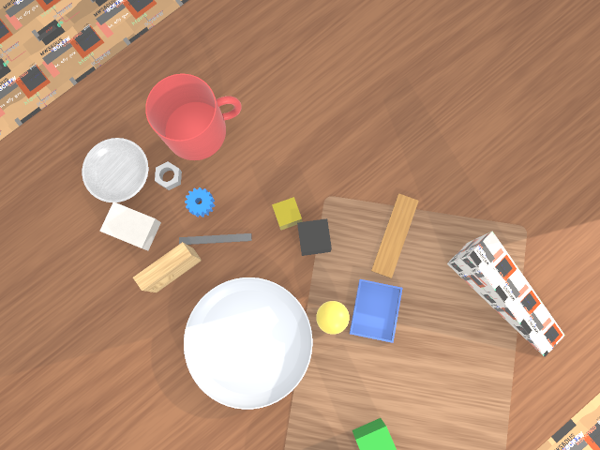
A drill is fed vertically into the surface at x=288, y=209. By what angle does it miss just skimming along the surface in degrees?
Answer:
90
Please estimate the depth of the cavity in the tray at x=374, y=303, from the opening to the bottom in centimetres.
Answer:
0.8
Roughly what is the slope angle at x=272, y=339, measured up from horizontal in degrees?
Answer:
0
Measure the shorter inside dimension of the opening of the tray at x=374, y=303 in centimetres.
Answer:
5.3
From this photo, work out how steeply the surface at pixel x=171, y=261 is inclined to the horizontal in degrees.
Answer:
1
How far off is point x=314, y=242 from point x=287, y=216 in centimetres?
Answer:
5.2
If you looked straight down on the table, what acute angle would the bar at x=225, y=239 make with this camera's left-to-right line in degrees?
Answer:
3
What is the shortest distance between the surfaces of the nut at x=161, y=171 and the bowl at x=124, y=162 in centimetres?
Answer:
0.9
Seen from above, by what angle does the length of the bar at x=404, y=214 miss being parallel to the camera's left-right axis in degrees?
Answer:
69
